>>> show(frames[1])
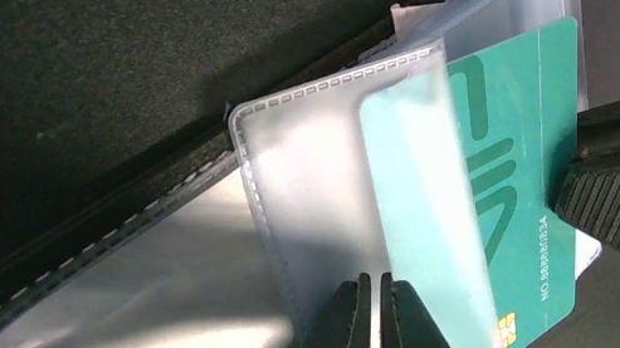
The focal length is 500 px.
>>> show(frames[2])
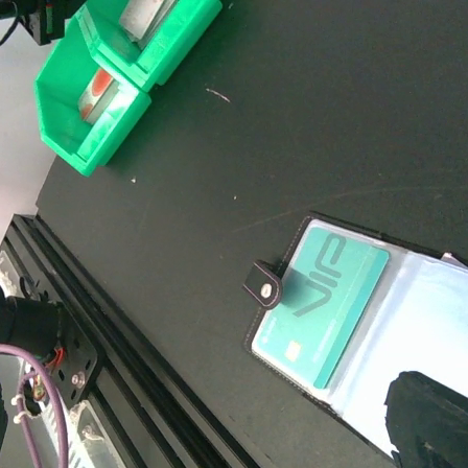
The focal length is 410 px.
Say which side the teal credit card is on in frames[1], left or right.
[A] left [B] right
B
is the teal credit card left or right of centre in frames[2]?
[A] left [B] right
B
